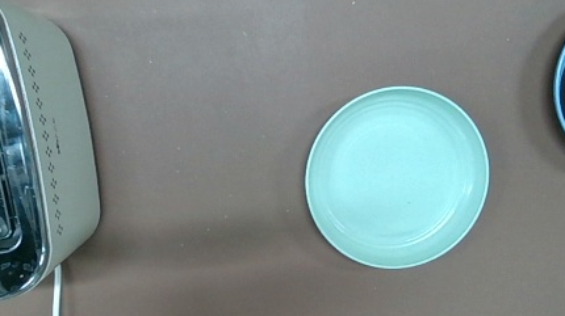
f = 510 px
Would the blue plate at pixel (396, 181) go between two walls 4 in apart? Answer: no
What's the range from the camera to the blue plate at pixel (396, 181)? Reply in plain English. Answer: Close to 22.3 in.
